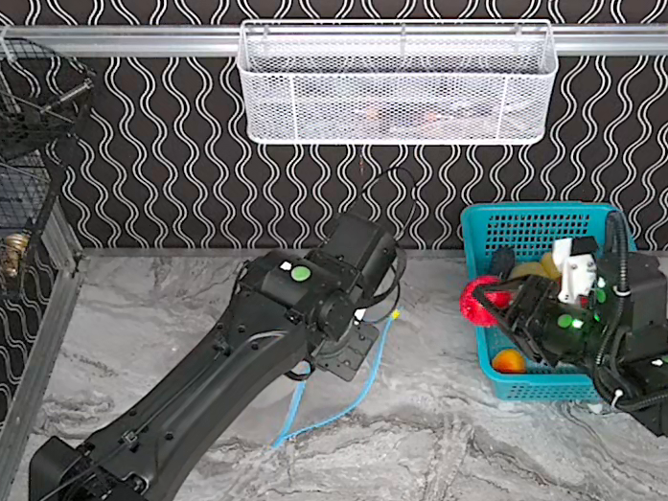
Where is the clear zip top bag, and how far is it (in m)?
(325, 397), 1.061 m
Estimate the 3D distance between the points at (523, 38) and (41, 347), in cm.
87.5
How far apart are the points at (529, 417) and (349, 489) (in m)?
0.282
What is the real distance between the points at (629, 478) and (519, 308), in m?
0.350
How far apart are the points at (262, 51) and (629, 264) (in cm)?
55.8
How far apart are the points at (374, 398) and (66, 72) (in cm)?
63.7
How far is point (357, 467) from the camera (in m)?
0.978
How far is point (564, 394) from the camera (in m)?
1.018
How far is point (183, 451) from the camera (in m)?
0.578
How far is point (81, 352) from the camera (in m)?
1.104
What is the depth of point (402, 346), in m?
1.112
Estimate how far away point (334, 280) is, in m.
0.583
